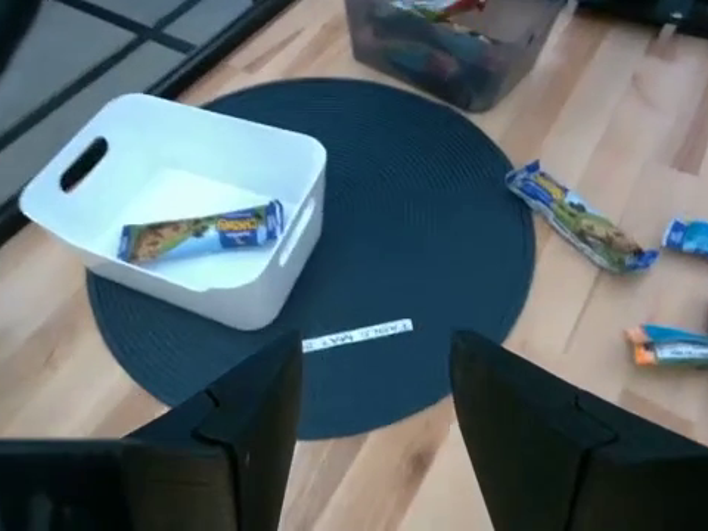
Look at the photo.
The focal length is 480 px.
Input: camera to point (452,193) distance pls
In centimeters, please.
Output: 43.3 cm
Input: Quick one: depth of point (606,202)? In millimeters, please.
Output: 426 mm
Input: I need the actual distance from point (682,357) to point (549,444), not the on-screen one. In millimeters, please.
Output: 321 mm
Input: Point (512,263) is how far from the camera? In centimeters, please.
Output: 39.3 cm
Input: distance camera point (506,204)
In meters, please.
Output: 0.425 m
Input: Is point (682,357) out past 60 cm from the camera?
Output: no
